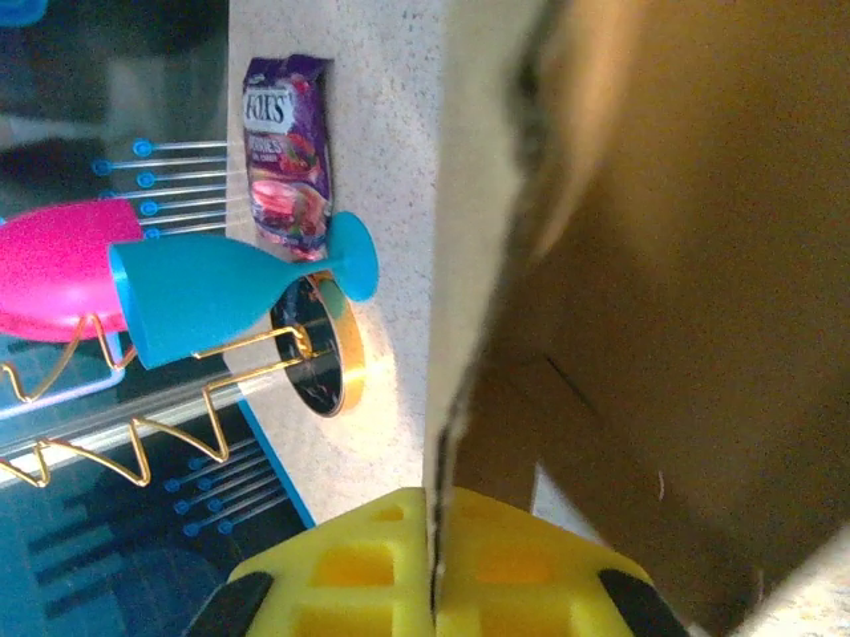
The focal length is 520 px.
how long is the thing, the purple snack packet
A rough figure will do.

Looks like 6 inches.

What's the range from the camera to the purple snack packet? A rough figure will do.

About 16 inches.

